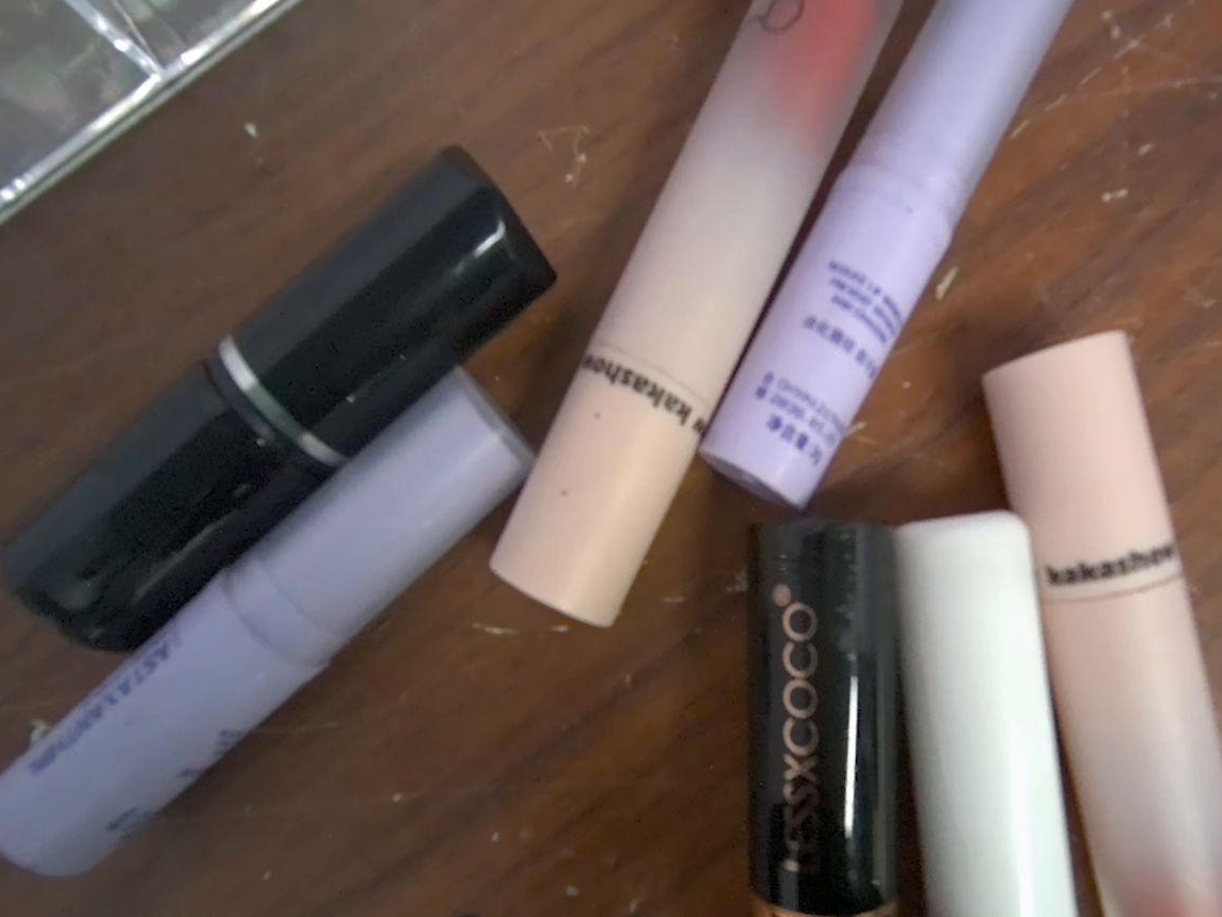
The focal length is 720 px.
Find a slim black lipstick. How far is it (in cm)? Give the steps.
Position in the image: (821, 746)
Edges: (750, 817), (895, 817)
Apparent size = 895 − 750 = 145 px
Real size ≈ 1.9 cm
Distance = focal length × real size ÷ apparent size = 720 × 1.9 ÷ 145 = 9.4 cm
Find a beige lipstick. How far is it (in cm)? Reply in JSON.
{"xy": [1063, 395], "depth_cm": 9.6}
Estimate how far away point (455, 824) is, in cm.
10.9
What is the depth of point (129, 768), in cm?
9.3
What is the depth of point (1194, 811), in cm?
9.7
